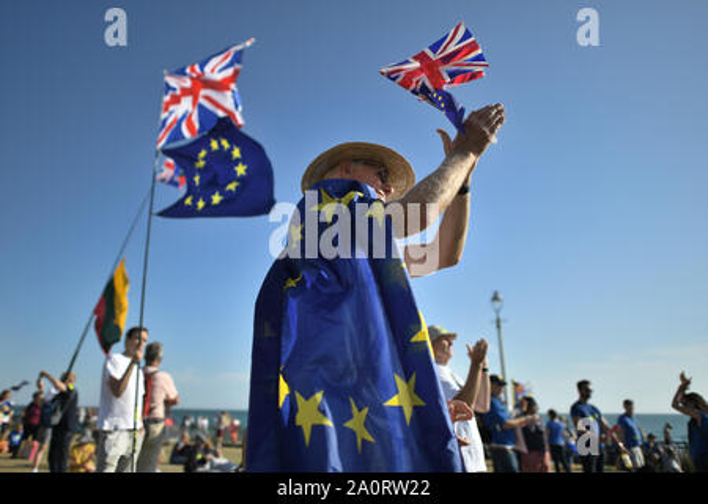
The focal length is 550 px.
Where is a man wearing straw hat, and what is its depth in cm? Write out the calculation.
Location: (359, 315)
Edges: (318, 470), (475, 111)
Apparent span = sqrt((475 - 318)**2 + (470 - 111)**2) = 392 px
True span ~ 136.6 cm
Distance = focal length * true span / apparent span = 550 * 136.6 / 392 = 191.7 cm
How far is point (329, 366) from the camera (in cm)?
187.5
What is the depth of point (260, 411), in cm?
192.4
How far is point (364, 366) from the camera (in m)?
1.864
